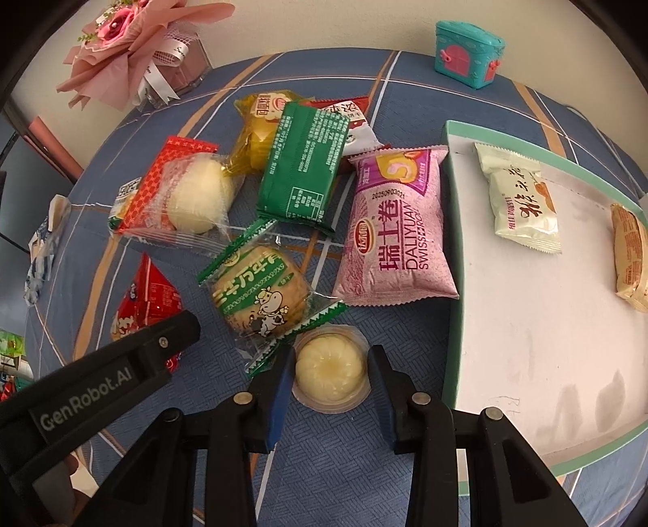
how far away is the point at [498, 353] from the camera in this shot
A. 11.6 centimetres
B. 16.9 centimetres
A
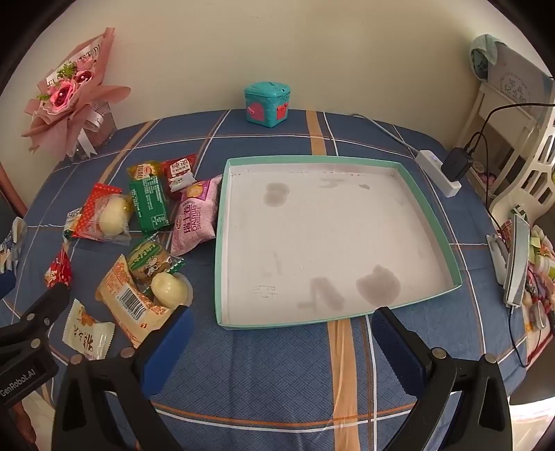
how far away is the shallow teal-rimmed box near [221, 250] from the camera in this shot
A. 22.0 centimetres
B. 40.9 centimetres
A
